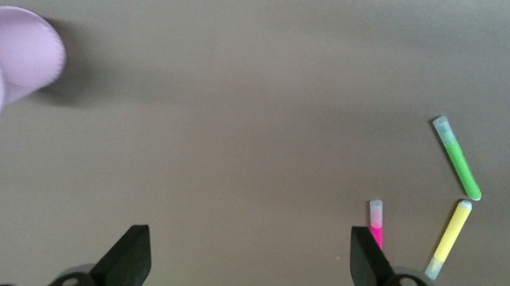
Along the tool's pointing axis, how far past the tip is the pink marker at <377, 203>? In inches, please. 10.3 inches
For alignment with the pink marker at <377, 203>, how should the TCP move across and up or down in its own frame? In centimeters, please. 14.4 centimeters right, then 6.8 centimeters down
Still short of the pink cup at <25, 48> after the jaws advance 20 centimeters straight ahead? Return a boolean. false
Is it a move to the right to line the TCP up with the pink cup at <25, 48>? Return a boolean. false
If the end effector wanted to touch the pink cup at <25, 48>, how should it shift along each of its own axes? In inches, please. 8.0 inches left, then 4.4 inches up, then 5.4 inches forward
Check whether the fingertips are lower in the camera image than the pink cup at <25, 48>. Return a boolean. true
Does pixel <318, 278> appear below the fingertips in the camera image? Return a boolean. true
